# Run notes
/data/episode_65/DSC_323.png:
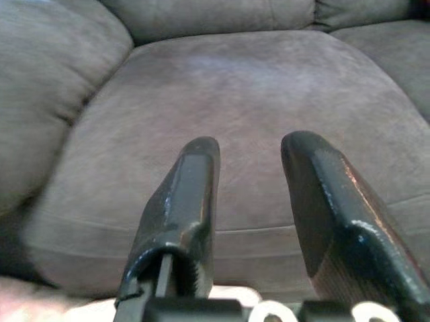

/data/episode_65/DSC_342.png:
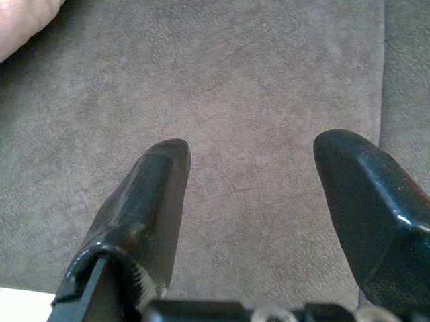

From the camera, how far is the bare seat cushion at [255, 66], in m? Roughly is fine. 0.25
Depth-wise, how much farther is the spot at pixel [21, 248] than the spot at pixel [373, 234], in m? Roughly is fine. 0.18
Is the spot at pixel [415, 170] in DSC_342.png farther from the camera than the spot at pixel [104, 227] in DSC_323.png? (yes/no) No.
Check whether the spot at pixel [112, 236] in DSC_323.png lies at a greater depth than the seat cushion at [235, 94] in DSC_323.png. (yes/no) No.
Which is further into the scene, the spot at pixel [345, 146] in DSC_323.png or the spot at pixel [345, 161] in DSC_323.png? spot at pixel [345, 146] in DSC_323.png
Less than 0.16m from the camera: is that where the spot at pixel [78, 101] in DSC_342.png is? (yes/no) No.
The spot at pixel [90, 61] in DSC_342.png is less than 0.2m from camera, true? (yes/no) No.
